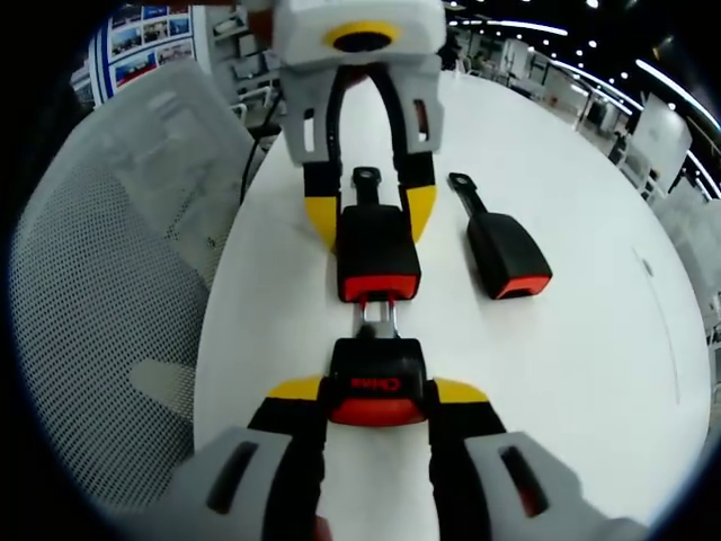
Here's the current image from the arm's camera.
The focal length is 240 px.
what is distance of point x=246, y=222 to the camera
[cm] Format: JSON

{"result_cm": 20.0}

If I'm looking through this camera, how far away is point x=385, y=437, in cm? Format: JSON

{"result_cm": 11.1}

Tell me if point x=495, y=422 is beyond 4 cm from the camera. Format: JSON

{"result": true}

Estimate depth: point x=408, y=432. [cm] Format: JSON

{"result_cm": 11.2}

In terms of distance to the camera, which is greater: point x=217, y=377 or point x=237, y=267? Format: JSON

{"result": "point x=237, y=267"}

